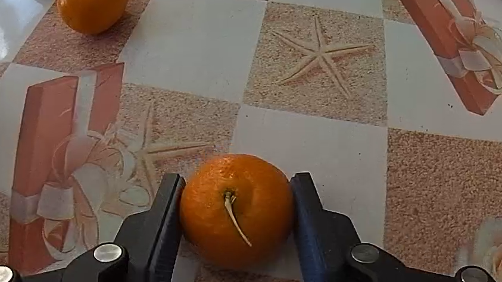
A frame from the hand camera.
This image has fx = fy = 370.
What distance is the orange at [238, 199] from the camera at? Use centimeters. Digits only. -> 9.9
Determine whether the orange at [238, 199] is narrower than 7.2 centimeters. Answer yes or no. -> yes
